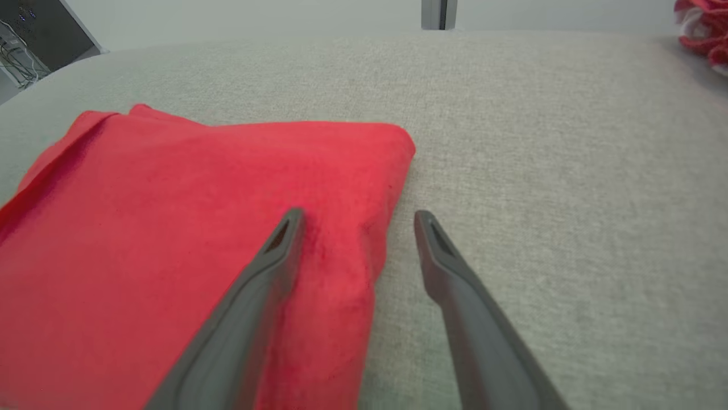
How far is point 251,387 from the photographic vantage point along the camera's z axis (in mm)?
61

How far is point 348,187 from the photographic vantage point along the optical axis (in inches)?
4.47

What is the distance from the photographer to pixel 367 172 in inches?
4.66

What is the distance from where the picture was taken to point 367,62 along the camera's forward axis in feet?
0.80

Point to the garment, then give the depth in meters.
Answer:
[187,240], 0.112 meters

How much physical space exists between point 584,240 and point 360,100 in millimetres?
157

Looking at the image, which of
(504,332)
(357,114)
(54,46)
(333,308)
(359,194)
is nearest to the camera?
(504,332)

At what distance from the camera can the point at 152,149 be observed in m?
0.14

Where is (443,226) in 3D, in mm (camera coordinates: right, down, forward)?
(39, 12, 132)

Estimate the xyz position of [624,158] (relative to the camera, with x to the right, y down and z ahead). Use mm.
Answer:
(139, -22, 143)

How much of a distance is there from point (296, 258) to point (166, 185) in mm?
83

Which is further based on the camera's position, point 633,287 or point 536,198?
point 536,198

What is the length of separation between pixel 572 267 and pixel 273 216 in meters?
0.12

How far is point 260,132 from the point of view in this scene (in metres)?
0.14

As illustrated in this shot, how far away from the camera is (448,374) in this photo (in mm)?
99

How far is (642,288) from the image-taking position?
10.5 cm

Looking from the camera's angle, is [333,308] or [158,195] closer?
[333,308]

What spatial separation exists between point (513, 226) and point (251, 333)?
0.12 metres
